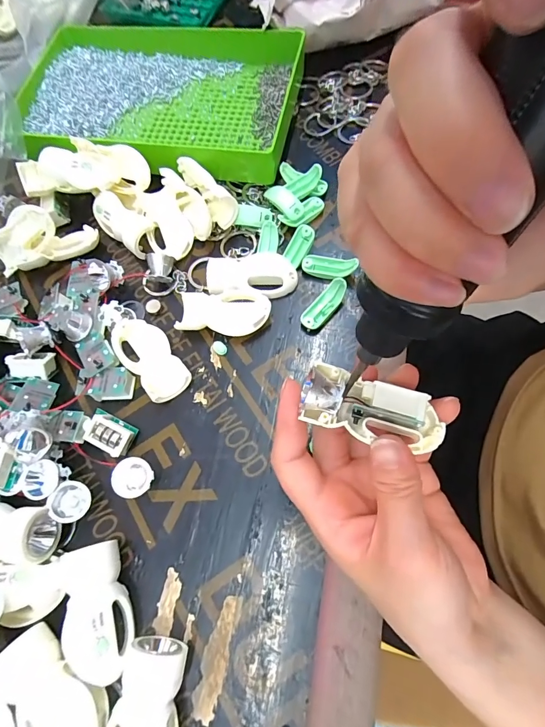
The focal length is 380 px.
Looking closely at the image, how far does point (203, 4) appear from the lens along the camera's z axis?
40.9cm

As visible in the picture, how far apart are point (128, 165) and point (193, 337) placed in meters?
0.150

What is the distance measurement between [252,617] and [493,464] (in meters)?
0.209

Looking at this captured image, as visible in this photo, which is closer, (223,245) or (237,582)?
(237,582)

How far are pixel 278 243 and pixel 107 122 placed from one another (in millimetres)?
205

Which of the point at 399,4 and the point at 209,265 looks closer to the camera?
the point at 209,265

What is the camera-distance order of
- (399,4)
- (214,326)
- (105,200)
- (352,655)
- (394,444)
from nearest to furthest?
1. (394,444)
2. (352,655)
3. (214,326)
4. (105,200)
5. (399,4)

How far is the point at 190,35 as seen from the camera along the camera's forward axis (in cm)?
35.5

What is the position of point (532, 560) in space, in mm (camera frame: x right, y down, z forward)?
(180, 136, 263)

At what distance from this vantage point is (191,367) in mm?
273

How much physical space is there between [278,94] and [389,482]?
33.6 centimetres

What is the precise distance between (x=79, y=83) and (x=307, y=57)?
21.7 centimetres

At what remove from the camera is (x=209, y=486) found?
24.1 cm

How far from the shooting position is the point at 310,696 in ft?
0.650

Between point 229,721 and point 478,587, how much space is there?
0.476 ft

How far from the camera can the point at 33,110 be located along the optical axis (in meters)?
0.347

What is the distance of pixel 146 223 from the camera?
0.975 feet

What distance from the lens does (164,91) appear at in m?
0.357

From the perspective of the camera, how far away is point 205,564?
0.226m

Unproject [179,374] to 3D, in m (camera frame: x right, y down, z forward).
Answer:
(-0.063, 0.008, 0.257)

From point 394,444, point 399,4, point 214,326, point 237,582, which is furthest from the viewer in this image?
point 399,4

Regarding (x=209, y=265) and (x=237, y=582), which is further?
(x=209, y=265)

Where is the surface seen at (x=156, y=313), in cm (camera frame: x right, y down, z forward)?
(-8.9, -3.8, 29.0)
